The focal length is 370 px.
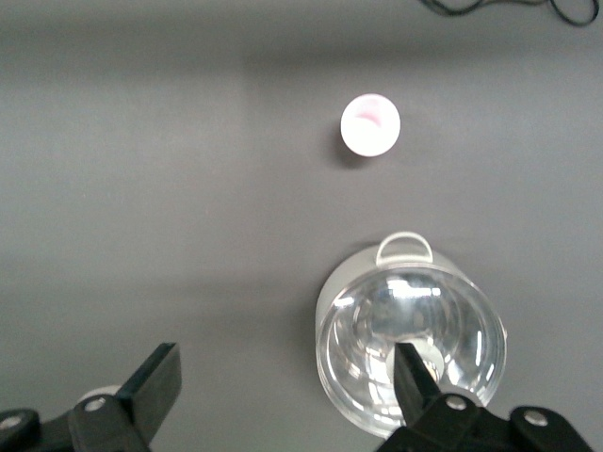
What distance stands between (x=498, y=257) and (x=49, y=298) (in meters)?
0.749

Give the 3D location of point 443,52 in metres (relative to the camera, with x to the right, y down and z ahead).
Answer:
(0.204, -0.258, 0.532)

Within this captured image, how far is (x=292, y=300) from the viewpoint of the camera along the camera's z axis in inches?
23.54

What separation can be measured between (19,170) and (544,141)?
82.7 cm

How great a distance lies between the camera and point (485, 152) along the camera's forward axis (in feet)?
1.800

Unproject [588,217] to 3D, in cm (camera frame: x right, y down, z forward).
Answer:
(43.6, -1.6, 55.3)

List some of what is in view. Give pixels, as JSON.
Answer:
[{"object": "glass lid", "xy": [407, 314]}]

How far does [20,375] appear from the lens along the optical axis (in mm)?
642

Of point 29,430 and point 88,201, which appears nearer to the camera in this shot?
point 29,430

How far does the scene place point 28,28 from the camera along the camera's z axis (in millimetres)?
558

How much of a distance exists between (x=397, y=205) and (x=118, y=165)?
1.468 feet

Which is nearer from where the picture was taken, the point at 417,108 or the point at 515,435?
the point at 515,435

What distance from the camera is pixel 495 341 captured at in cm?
47.1

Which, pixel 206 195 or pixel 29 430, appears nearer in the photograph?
pixel 29 430

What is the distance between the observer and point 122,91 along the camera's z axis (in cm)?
56.4

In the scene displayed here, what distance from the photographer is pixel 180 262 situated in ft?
1.963

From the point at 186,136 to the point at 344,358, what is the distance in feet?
1.360

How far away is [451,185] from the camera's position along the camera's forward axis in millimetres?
559
